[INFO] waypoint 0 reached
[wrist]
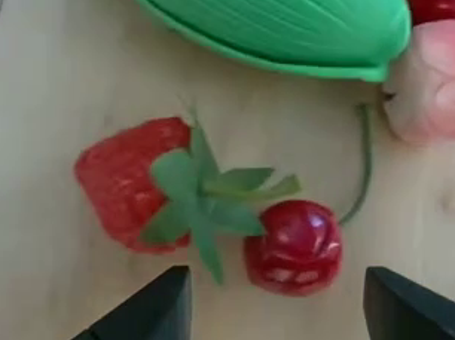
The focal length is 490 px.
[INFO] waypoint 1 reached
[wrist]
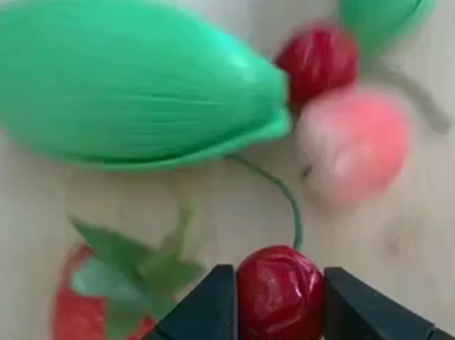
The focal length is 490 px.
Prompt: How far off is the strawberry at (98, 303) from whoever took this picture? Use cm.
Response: 12.1cm.

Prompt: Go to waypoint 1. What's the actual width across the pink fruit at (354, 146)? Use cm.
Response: Something like 3.1cm.

